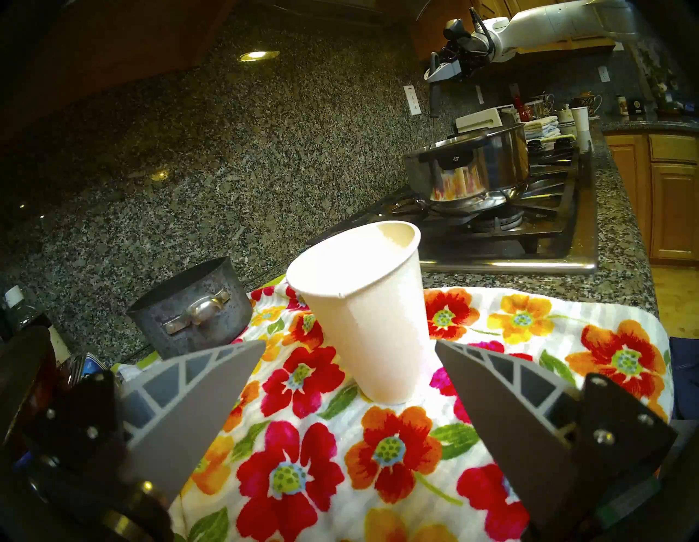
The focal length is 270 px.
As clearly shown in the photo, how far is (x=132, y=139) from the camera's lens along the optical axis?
1.313 ft

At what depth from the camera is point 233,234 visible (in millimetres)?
543

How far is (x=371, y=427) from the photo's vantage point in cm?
16.9

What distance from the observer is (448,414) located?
15.8cm

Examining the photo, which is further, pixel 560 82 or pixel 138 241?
pixel 560 82

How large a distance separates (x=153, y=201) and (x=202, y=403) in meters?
0.505

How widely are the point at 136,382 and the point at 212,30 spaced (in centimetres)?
55.7

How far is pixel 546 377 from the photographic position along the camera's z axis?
0.065m

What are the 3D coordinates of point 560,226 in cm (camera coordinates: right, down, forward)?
(22.7, -4.9, 25.8)

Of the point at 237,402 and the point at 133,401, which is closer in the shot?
the point at 133,401

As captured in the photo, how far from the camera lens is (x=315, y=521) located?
12.1cm

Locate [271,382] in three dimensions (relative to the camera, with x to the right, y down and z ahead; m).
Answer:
(-0.072, 0.104, 0.242)

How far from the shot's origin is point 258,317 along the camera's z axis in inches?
14.97

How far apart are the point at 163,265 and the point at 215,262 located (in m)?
0.139

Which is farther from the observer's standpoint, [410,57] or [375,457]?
[410,57]

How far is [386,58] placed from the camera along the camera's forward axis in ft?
2.762

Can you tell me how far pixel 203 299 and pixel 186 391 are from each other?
271 mm

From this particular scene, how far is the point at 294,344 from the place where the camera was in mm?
285

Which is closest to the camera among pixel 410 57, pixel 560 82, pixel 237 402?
pixel 237 402

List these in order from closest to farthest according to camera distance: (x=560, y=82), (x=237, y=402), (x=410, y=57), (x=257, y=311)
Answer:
(x=237, y=402), (x=257, y=311), (x=410, y=57), (x=560, y=82)

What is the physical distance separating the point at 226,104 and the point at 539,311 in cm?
64.2

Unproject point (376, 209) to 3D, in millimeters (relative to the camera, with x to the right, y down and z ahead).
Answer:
(77, -170, 720)

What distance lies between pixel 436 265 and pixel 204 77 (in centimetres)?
58.0
